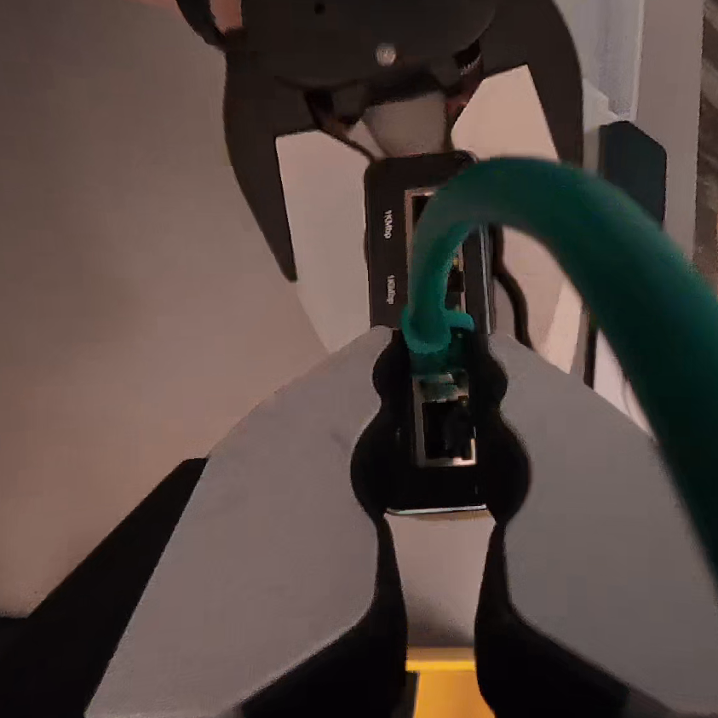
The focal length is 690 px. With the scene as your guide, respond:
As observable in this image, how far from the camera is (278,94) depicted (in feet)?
0.654

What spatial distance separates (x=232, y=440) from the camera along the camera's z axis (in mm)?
103

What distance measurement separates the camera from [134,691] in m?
0.069

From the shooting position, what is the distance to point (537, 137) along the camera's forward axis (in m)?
0.185

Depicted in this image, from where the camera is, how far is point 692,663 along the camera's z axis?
0.063 metres

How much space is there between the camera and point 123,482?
1.303 ft

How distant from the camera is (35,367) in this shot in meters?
0.382

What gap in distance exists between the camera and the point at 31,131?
395 millimetres

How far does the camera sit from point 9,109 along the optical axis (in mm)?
391
